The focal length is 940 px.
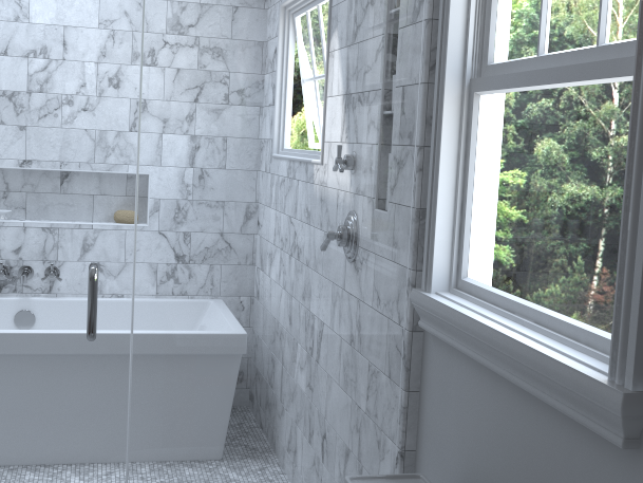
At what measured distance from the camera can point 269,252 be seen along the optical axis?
641 centimetres

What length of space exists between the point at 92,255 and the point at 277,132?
157 centimetres

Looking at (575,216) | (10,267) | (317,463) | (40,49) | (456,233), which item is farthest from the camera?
(575,216)

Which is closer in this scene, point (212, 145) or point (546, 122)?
point (212, 145)

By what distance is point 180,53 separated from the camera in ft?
22.7

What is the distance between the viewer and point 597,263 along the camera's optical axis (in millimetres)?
12423

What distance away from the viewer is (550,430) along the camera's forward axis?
178 cm

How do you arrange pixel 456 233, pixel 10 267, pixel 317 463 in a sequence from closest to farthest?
pixel 456 233
pixel 317 463
pixel 10 267

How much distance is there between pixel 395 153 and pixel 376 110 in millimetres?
373

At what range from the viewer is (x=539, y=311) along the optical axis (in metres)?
1.92

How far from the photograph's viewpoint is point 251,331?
655 cm

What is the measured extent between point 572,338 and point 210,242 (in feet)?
16.2

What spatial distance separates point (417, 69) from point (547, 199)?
295 inches

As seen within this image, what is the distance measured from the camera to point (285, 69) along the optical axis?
689cm

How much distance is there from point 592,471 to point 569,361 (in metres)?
0.19

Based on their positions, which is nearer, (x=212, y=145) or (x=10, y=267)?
(x=10, y=267)

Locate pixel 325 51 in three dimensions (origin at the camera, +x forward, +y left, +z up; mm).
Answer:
(6653, -30, 1353)

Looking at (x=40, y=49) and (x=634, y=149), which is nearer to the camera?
(x=634, y=149)

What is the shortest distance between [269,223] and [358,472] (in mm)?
2130

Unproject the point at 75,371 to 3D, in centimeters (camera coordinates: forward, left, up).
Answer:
(525, 138, -73)

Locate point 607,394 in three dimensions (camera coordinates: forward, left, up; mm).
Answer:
(1496, -457, -244)

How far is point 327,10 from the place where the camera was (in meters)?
6.67

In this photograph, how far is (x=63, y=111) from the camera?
21.1 ft
